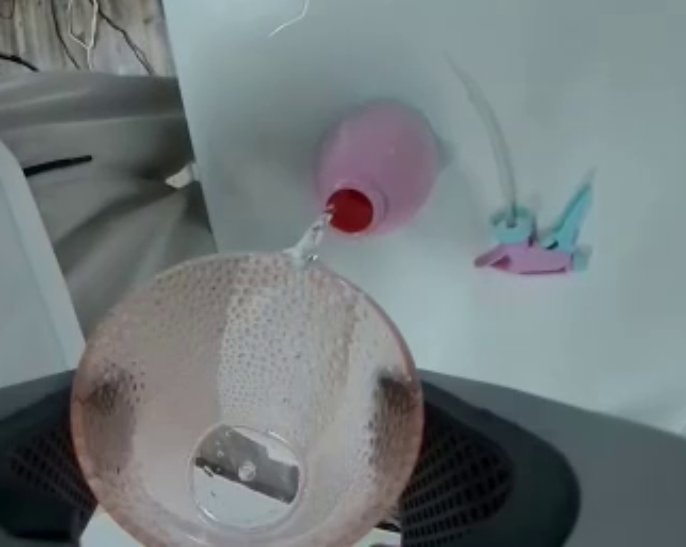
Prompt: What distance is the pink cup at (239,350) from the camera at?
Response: ~0.075 m

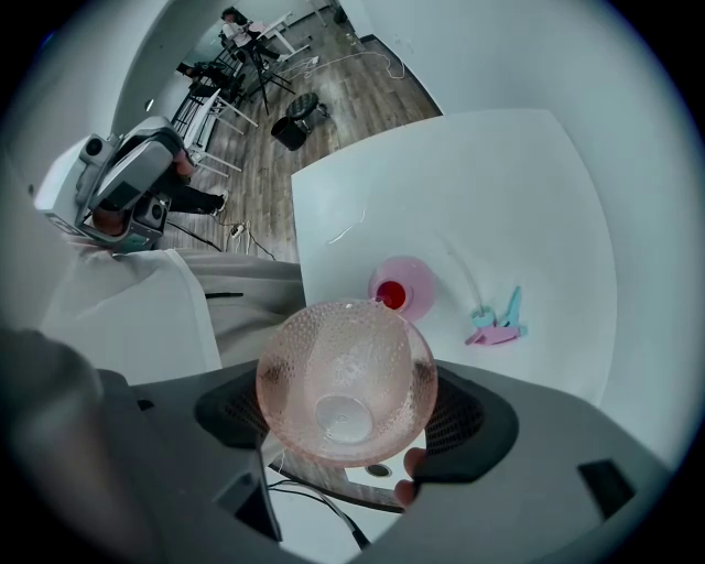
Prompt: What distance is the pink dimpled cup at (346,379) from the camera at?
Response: ~0.077 m

